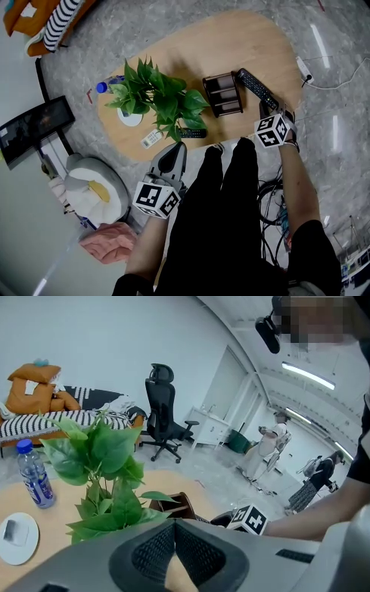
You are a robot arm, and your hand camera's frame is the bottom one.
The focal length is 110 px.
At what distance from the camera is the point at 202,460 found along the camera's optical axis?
2.100m

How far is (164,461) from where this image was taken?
1556mm

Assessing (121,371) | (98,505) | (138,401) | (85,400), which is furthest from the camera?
(138,401)

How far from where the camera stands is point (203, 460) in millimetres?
2117

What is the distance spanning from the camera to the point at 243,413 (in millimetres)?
4303

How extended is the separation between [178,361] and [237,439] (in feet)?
10.291

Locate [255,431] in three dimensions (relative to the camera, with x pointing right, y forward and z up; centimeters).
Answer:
(355.3, 549.2, 73.1)

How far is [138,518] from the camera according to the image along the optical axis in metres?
0.161

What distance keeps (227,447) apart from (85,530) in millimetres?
4282

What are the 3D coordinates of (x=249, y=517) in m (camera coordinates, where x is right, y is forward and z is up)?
(0.156, 0.219, -0.164)

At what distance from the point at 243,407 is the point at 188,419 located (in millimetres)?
2632

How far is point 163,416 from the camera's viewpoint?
1281mm

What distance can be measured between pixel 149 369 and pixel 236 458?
307.2 centimetres

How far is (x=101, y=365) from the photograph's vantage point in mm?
1176

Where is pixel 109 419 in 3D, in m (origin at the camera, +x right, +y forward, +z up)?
(-0.815, 1.122, 0.294)

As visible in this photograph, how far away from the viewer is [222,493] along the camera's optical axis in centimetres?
141.9

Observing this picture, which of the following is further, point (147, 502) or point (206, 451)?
point (206, 451)

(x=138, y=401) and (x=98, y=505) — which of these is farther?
(x=138, y=401)

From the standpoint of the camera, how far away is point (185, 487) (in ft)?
1.782

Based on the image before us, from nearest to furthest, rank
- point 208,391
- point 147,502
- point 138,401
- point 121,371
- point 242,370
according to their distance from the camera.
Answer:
point 147,502
point 121,371
point 138,401
point 208,391
point 242,370

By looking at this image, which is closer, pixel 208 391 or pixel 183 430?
pixel 183 430

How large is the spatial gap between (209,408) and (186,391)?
0.845 m

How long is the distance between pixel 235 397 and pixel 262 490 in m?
2.842
